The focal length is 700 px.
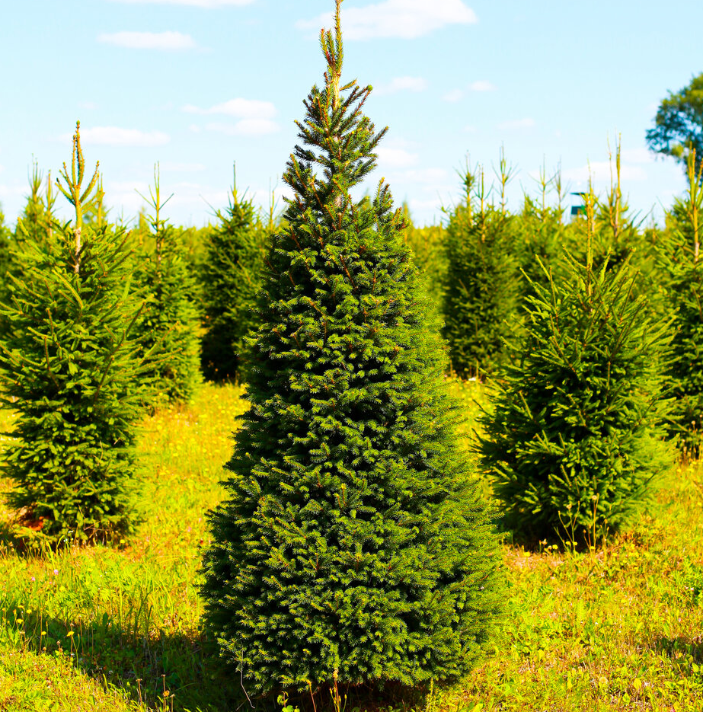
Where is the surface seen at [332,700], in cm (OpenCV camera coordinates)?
(-11, 192, 385)

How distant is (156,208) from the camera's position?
43.9 ft

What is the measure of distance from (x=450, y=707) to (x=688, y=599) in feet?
8.06

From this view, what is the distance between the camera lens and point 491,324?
47.4ft

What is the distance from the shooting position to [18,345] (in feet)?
24.8

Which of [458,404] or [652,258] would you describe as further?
[652,258]

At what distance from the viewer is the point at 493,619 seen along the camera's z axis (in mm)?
3899

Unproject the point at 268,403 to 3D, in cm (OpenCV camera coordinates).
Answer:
(-44, 25, 368)

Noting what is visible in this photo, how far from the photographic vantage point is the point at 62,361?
6.75m

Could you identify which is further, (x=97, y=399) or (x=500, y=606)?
(x=97, y=399)

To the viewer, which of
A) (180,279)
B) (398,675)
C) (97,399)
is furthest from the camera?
(180,279)

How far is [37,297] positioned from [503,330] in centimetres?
971

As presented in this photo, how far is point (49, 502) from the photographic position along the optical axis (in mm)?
6855

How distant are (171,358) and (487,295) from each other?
21.3 feet

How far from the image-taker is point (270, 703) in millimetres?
3978

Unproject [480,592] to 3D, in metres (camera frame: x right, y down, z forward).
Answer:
(0.71, 1.30, 3.81)

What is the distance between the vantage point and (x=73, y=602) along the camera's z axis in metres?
5.55

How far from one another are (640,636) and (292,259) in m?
3.58

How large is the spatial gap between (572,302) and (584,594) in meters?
2.75

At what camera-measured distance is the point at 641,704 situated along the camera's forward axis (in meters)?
4.09

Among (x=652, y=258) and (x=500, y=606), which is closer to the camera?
(x=500, y=606)

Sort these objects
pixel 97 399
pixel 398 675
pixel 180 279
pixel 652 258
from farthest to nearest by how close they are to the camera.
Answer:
1. pixel 180 279
2. pixel 652 258
3. pixel 97 399
4. pixel 398 675

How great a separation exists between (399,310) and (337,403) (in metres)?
0.63
